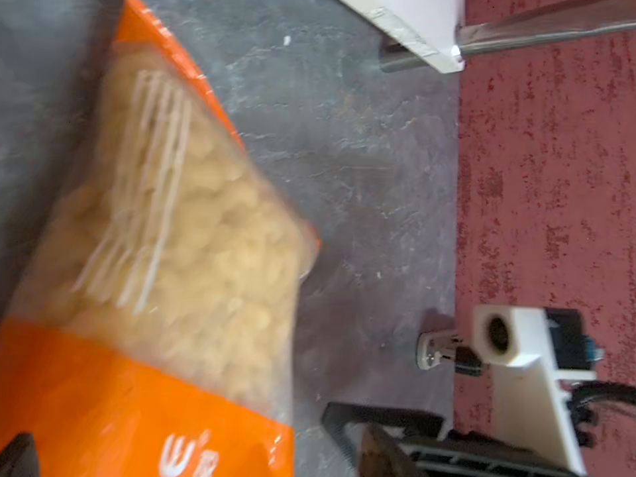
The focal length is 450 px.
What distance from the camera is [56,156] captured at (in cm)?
15.9

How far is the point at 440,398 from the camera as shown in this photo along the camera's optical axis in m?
0.650

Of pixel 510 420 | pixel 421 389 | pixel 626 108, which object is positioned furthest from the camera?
pixel 626 108

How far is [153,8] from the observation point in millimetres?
200

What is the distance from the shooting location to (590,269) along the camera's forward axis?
2.282 feet

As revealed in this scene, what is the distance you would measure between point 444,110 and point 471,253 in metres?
0.217

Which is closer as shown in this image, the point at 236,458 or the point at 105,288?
the point at 105,288

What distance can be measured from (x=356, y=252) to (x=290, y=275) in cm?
19.1

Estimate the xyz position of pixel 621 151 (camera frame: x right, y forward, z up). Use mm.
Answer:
(366, 683, 109)

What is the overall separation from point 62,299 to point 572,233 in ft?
2.300

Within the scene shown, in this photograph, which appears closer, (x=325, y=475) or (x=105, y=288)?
(x=105, y=288)

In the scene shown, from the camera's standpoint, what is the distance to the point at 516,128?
0.734 metres

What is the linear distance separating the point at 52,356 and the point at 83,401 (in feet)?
0.053

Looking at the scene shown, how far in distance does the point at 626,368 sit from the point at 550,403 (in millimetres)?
468

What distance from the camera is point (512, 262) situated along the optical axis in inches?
28.98

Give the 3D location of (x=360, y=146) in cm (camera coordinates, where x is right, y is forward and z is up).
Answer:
(3.3, 41.7, 7.8)

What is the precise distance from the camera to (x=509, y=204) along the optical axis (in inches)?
29.04

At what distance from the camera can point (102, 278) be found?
136mm

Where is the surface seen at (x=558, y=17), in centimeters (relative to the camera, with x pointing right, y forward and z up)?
(17.7, 39.5, 16.2)

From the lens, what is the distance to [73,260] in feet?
0.443

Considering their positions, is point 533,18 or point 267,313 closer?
point 267,313

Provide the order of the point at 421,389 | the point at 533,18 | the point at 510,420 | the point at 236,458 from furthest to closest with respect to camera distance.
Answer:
the point at 421,389 → the point at 533,18 → the point at 510,420 → the point at 236,458

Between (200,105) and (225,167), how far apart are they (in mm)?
27
